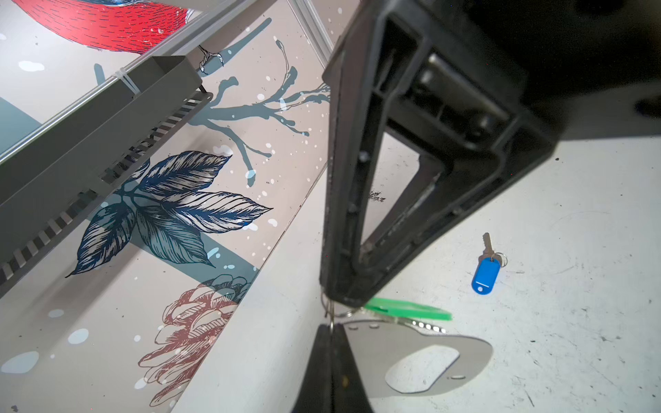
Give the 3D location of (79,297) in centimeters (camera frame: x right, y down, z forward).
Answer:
(-42.0, 15.0, 39.0)

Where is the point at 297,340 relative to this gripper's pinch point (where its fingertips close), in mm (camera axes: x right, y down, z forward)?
(-53, 169, 298)

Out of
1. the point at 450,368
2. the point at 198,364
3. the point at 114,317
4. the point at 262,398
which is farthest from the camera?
the point at 198,364

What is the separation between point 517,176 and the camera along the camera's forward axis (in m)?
0.070

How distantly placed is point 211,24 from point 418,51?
0.571 metres

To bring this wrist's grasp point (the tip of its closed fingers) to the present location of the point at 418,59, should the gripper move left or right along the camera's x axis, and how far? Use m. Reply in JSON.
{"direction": "right", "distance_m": 0.020}

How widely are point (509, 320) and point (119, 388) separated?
0.644 m

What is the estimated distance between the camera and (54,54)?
1.180 feet

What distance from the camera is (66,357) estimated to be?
381 mm

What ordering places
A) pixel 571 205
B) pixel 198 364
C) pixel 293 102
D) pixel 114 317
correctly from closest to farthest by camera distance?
pixel 571 205
pixel 114 317
pixel 198 364
pixel 293 102

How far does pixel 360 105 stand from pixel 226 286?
0.597m

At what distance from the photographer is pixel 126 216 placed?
42.8 cm

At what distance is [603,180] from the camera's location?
0.966 feet

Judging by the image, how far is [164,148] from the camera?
1.518 ft

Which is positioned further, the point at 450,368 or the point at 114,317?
the point at 114,317

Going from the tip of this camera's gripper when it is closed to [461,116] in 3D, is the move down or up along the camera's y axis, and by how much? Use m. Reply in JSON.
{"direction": "up", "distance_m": 0.074}

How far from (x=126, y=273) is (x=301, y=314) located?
0.334 m

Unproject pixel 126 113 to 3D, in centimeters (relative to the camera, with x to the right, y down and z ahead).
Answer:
(-25.5, -10.4, 29.3)

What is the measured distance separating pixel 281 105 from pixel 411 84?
2.085 ft

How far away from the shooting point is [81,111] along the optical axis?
13.35 inches

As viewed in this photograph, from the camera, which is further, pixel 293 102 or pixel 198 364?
pixel 293 102

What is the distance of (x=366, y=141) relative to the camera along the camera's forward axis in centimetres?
6.3

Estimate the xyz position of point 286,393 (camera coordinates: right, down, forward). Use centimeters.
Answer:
(-6.4, 27.0, 34.8)

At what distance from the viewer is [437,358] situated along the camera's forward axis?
0.276 meters

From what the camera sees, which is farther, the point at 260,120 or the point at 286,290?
the point at 260,120

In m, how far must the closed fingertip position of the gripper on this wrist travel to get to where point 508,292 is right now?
0.287

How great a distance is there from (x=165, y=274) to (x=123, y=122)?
0.304 metres
